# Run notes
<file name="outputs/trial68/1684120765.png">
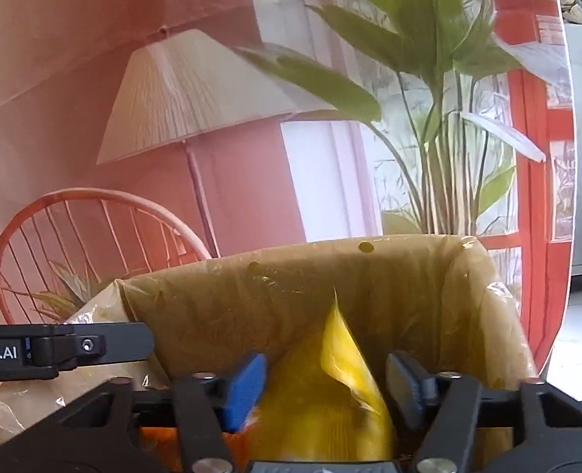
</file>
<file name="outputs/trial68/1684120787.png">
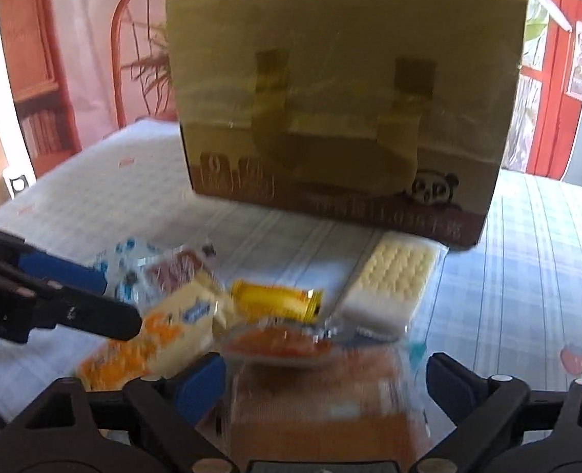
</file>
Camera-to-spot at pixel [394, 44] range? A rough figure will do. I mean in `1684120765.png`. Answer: Roughly 0.37 meters.
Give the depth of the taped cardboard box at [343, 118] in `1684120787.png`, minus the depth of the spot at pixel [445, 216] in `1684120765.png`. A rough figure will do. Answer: -0.15 meters.
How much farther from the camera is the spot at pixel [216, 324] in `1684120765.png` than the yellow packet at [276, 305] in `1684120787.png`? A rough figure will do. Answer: 0.06 meters.
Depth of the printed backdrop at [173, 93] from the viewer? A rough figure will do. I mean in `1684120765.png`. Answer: Roughly 0.38 meters.
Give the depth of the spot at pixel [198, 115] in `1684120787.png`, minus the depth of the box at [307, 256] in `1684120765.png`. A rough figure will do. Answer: 0.07 meters.
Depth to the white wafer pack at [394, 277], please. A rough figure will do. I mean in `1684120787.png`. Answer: Roughly 0.25 meters.
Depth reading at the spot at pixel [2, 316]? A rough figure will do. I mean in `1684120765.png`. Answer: Roughly 0.48 meters.
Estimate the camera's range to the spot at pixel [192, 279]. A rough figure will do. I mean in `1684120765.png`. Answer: Roughly 0.29 meters.
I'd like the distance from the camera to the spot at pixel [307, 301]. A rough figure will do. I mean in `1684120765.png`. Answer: Roughly 0.27 meters.
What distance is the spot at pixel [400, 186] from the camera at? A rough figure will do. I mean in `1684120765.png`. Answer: Roughly 0.43 meters.
